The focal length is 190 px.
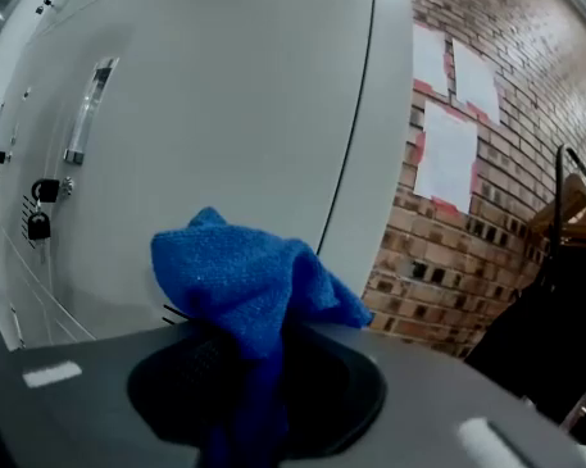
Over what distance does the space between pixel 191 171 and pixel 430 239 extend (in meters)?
0.647

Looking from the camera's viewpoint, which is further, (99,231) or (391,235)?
(391,235)

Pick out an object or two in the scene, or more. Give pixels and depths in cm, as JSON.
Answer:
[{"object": "pale door", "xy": [223, 104], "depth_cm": 9.5}, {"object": "cloth", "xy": [242, 285], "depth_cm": 7.6}]

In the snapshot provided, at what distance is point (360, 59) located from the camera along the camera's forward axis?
8.9 centimetres

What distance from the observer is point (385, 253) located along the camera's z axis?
547 millimetres

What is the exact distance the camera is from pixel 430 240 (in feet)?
1.768

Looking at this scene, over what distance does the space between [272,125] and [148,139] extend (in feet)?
0.282

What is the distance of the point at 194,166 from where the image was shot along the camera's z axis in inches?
3.93

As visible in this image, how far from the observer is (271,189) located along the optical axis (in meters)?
0.100

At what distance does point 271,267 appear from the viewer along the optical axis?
0.082 m

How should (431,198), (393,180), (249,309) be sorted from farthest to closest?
(431,198)
(393,180)
(249,309)

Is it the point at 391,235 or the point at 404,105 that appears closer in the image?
the point at 404,105

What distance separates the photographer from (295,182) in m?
0.099

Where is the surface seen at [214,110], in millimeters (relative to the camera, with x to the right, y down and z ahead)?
(-45, -73, 95)

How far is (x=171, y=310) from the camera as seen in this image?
111 mm

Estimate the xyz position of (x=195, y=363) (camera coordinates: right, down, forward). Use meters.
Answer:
(-0.034, 0.049, 0.059)

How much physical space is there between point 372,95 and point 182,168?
0.392 ft

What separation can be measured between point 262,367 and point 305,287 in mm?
42
